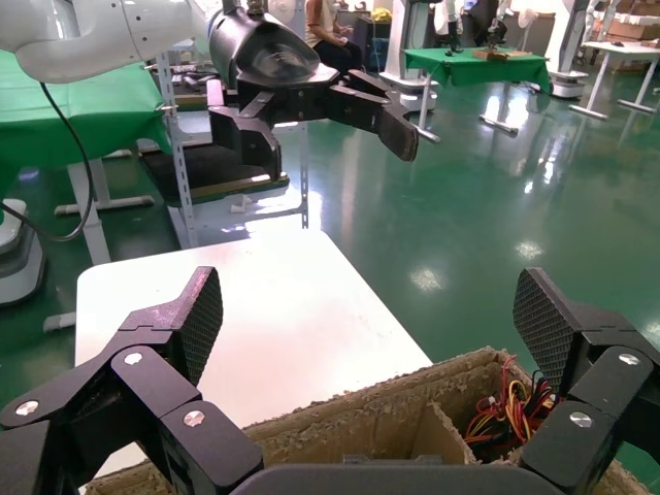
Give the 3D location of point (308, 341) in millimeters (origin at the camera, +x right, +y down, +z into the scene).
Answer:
(-39, 179, 850)

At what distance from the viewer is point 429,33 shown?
472.3 cm

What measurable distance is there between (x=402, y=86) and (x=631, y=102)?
9.386 ft

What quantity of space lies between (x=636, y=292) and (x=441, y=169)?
5.182ft

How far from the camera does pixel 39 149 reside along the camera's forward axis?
1.26 meters

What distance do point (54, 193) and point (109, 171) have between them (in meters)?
0.38

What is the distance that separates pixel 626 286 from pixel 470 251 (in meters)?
0.76

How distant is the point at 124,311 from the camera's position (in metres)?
0.89

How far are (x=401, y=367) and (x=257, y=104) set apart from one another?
0.62 metres

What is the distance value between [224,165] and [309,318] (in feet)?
4.28

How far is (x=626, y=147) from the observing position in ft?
12.58

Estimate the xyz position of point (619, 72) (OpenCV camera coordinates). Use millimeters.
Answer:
(4135, -2498, 6317)

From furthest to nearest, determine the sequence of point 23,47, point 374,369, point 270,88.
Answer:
point 374,369 → point 23,47 → point 270,88

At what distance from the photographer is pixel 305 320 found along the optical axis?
90.2cm

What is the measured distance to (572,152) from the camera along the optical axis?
3704 millimetres

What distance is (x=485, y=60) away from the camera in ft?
11.61

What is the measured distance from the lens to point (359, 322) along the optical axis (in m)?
0.91

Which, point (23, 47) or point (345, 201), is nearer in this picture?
point (23, 47)

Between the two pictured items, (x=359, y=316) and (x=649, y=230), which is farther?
(x=649, y=230)

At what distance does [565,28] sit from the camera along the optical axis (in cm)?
510.5

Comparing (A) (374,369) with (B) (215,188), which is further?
(B) (215,188)

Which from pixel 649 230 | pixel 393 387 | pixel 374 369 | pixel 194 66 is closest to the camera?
pixel 393 387

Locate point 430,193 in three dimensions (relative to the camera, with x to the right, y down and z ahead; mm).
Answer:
(668, -358, 2978)
